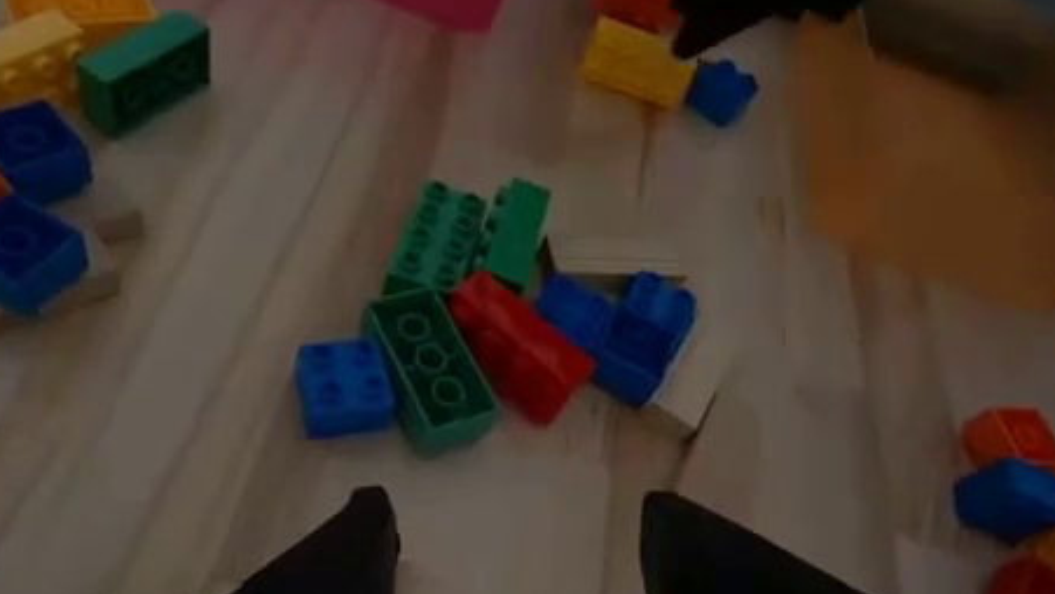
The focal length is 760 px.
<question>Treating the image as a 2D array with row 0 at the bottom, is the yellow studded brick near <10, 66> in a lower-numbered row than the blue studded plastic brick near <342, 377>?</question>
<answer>no</answer>
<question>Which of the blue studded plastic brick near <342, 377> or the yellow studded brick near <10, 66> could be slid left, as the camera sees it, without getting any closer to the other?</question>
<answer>the yellow studded brick</answer>
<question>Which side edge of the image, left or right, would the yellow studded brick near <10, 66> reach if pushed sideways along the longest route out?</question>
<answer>right</answer>
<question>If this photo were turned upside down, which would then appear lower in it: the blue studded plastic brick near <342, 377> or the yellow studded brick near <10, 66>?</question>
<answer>the yellow studded brick</answer>
